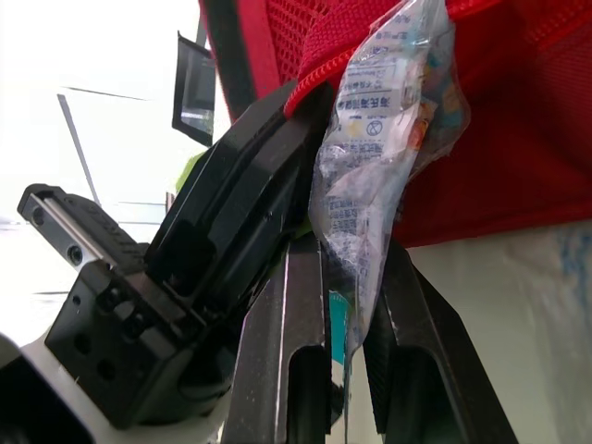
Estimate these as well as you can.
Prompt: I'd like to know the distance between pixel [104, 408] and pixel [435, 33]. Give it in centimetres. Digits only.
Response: 11.5

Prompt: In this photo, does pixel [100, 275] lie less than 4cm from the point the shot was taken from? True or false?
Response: false

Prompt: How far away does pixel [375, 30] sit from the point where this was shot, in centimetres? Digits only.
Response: 7.8

